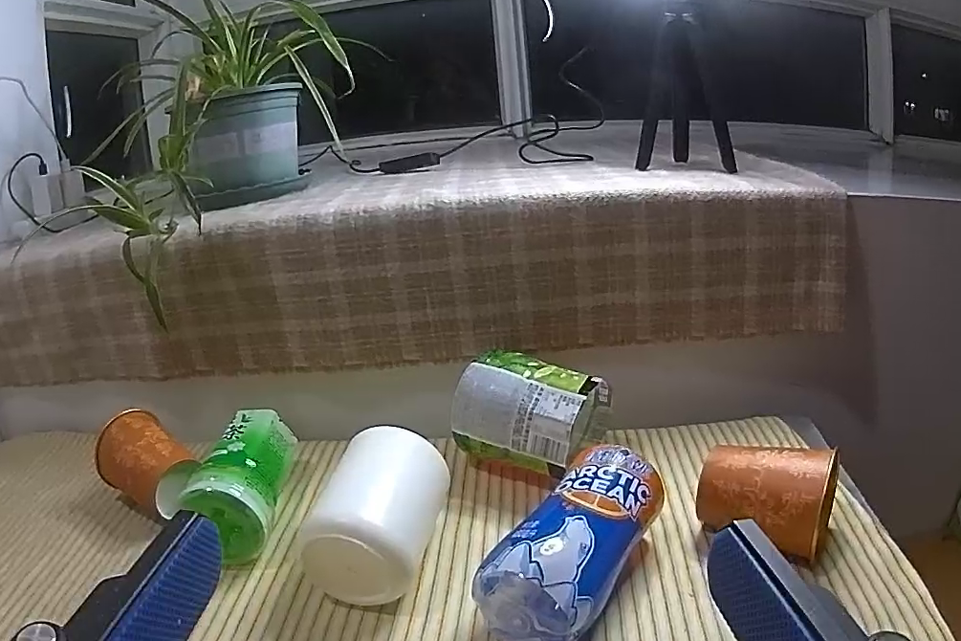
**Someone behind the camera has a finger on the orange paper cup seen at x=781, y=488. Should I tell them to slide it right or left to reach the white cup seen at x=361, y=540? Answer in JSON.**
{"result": "left"}

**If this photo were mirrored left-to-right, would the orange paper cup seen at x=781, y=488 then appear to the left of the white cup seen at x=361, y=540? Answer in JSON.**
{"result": "yes"}

